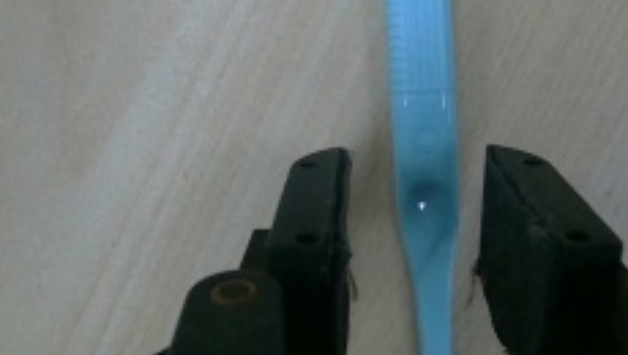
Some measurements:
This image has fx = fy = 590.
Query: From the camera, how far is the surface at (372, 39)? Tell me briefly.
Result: Close to 11.8 cm.
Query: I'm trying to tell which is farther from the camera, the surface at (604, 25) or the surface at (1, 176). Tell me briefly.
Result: It would be the surface at (1, 176).
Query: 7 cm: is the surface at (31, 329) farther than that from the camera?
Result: Yes.
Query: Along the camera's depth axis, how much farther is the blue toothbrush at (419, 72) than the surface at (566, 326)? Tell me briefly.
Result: by 4.0 cm
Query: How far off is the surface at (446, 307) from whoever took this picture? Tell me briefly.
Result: 11.9 cm.
